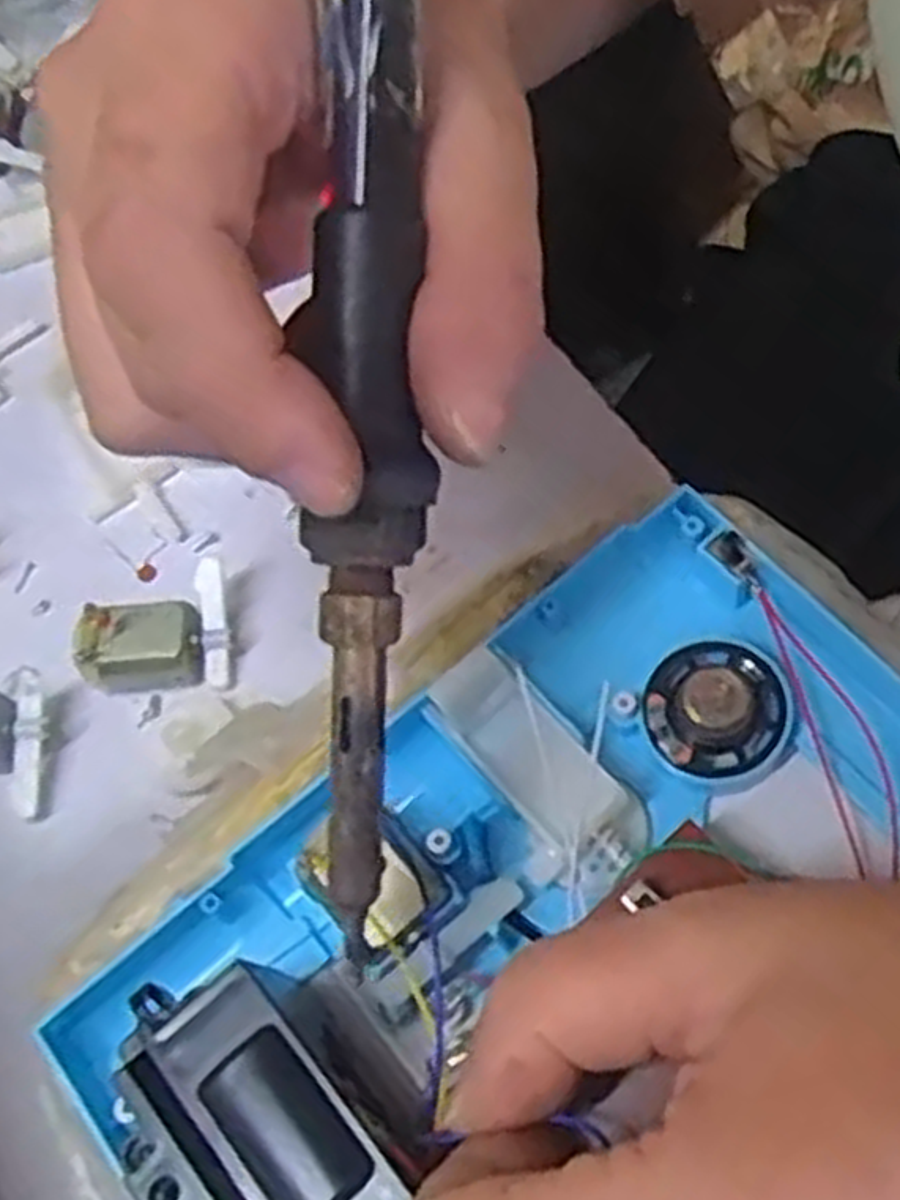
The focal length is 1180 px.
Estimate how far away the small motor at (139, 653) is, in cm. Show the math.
Edges: (72, 649), (203, 649)
True span ≈ 3.1 cm
Span in pixels = 203 - 72 = 131 px
Distance = focal length · true span / span in pixels = 1180 · 3.1 / 131 = 27.9 cm
